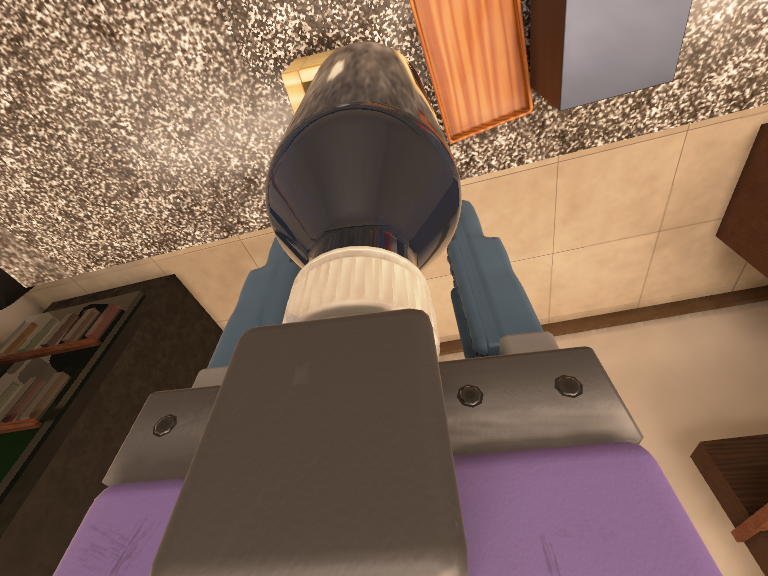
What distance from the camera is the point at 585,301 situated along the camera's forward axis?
2.099 meters

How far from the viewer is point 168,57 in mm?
552

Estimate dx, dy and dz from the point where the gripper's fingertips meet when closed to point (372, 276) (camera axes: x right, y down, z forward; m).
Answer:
(0.001, 0.018, -0.087)

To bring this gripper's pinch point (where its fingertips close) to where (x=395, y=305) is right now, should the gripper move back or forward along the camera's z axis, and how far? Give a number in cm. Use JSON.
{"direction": "back", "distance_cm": 9.0}

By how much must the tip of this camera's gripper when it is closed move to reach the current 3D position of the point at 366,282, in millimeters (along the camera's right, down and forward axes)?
(0, 19, -88)

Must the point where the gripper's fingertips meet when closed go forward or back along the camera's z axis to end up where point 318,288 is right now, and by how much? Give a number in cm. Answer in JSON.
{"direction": "back", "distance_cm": 8.7}

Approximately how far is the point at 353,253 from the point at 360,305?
0.016 metres

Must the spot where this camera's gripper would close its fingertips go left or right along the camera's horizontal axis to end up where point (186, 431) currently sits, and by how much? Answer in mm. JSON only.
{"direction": "left", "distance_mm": 36}

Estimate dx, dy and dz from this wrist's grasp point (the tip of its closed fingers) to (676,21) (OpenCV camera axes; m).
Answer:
(0.344, -0.290, 0.265)

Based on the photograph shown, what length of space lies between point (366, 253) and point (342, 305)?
1.6 centimetres

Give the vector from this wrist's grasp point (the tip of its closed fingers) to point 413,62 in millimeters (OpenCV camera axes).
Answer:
(48, -328, 403)

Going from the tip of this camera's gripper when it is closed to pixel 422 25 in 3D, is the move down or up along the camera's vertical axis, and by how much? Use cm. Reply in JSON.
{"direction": "up", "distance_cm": 35.9}

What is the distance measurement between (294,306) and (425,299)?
0.027 metres

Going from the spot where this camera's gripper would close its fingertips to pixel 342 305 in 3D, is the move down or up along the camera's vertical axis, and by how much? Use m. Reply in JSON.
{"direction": "down", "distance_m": 0.024}

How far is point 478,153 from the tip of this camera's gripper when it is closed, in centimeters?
57.3

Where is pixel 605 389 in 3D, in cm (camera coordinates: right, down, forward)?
(3.9, 1.8, 6.4)

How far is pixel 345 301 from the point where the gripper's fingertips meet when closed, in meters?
0.095

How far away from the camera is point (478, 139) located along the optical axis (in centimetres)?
63.9

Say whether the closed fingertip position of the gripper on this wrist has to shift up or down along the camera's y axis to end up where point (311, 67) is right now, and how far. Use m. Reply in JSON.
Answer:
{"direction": "up", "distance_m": 0.267}

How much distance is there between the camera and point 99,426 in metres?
1.384
